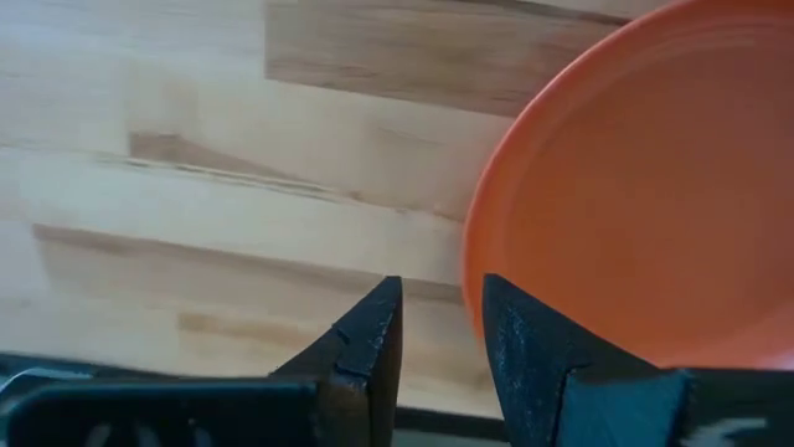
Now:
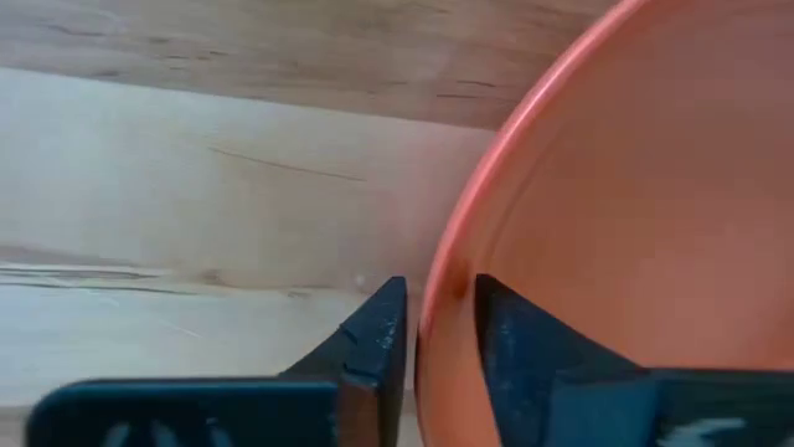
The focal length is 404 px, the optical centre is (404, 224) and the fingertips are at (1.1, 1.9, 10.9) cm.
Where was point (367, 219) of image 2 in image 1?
[445, 168]
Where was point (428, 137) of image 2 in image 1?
[485, 122]
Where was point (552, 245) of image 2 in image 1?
[564, 196]
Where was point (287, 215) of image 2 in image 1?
[399, 162]
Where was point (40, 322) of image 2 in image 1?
[267, 210]
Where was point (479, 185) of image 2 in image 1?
[491, 162]
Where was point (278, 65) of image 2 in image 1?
[404, 80]
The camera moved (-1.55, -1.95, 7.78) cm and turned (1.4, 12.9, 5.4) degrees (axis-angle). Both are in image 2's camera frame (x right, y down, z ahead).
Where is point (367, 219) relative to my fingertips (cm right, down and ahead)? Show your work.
Match in image 1: (445, 168)
Lens distortion: small
Without the rotation = (445, 168) rotated by (-1.4, -12.9, -5.4) degrees = (349, 179)
Parallax in y = 179 - 219 = -40 px
Pixels from centre = 179 - 224 = -45 px
Depth = (focal length * move down - pixels from centre * move ahead) / parallax = (404 * (-1.95) - (-45) * 7.78) / (-40) = (-787.8 - (-350.1)) / (-40) = -437.7 / (-40) = 10.9 cm
Right of the camera = (x - centre x) * depth / focal length = (367 - 404) * 10.9 / 404 = -1.0 cm
Down from the camera = (y - centre y) * depth / focal length = (219 - 224) * 10.9 / 404 = -0.1 cm
Offset = (right, down, depth) - fingertips = (-1.0, -0.1, 10.9) - (1.1, 1.9, 10.9) = (-2.1, -2.0, 0.0) cm
Between the fingers? no
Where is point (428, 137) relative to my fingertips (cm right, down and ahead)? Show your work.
Match in image 1: (485, 122)
Lens distortion: small
Without the rotation = (485, 122) rotated by (-1.4, -12.9, -5.4) degrees = (384, 131)
Parallax in x = 384 - 428 = -44 px
Pixels from centre = 384 - 404 = -20 px
Depth = (focal length * move right - pixels from centre * move ahead) / parallax = (404 * (-1.55) - (-20) * 7.78) / (-44) = (-626.2 - (-155.6)) / (-44) = -470.6 / (-44) = 10.7 cm
Right of the camera = (x - centre x) * depth / focal length = (428 - 404) * 10.7 / 404 = 0.6 cm
Down from the camera = (y - centre y) * depth / focal length = (137 - 224) * 10.7 / 404 = -2.3 cm
Offset = (right, down, depth) - fingertips = (0.6, -2.3, 10.7) - (1.1, 1.9, 10.9) = (-0.5, -4.2, -0.2) cm
Between the fingers? no
